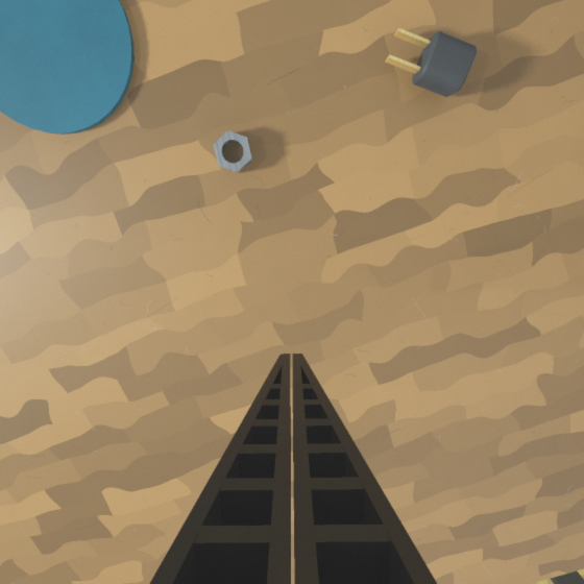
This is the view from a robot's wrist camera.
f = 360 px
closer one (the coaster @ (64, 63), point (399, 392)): the coaster @ (64, 63)
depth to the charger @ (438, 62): 183 mm
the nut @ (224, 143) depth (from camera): 201 mm
